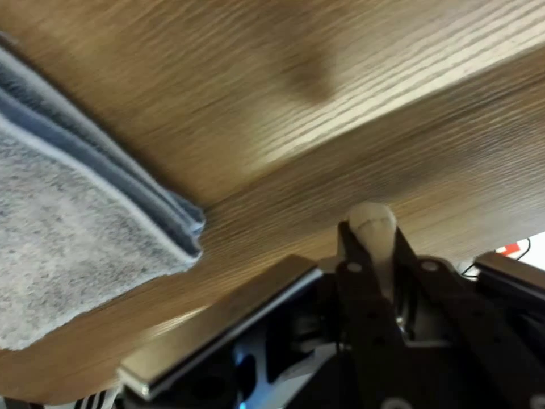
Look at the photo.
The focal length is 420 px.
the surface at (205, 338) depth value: 96 millimeters
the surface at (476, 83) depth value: 179 millimeters
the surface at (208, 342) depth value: 94 millimeters
